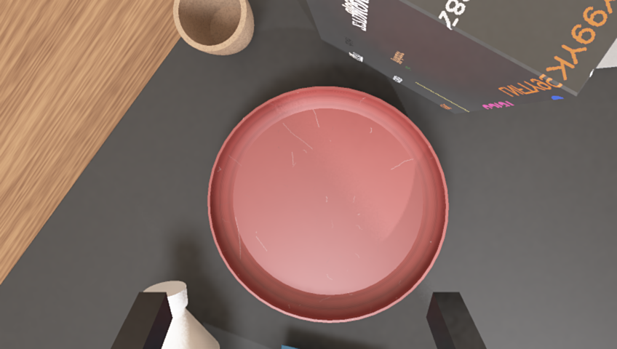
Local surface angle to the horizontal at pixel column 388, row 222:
0 deg
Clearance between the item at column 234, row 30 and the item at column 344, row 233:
39mm
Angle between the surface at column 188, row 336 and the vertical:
19 deg
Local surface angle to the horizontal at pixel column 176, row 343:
50 deg
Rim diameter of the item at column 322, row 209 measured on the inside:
167mm
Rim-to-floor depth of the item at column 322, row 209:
16mm
